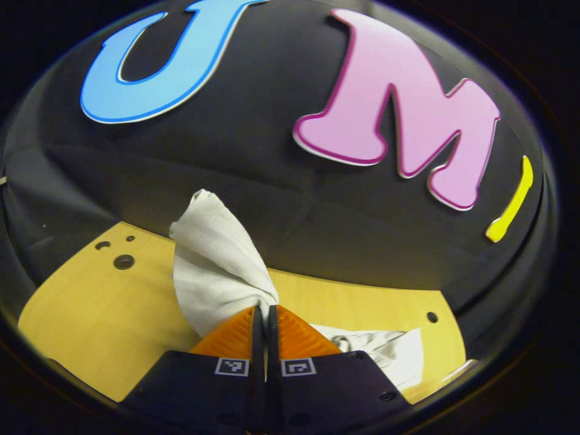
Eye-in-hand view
Report the depth value at the spot at pixel (299, 232). Use inches. Roughly 12.0in.
Report the depth value at the spot at pixel (286, 100). Use inches. Roughly 6.9in.
Report the depth value at the spot at pixel (229, 112). Use inches. Roughly 7.2in.
